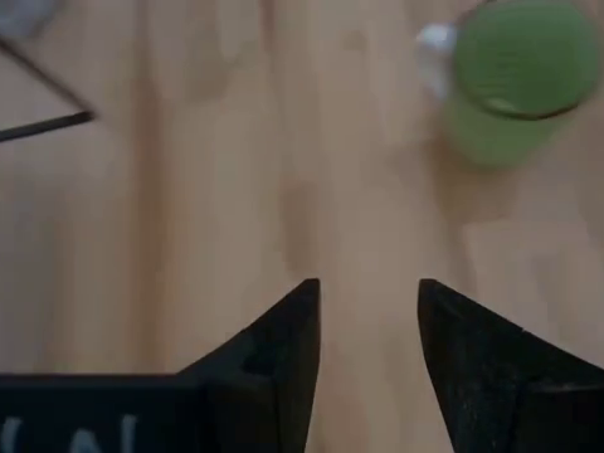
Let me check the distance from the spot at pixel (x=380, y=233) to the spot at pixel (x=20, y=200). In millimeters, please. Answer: 345mm
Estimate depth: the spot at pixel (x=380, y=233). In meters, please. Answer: 0.327m
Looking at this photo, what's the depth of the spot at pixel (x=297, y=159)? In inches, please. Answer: 14.2in
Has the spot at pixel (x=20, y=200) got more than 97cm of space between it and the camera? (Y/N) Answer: N
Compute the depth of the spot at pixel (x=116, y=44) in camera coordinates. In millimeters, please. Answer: 442mm
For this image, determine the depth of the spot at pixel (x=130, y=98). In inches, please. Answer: 16.5in
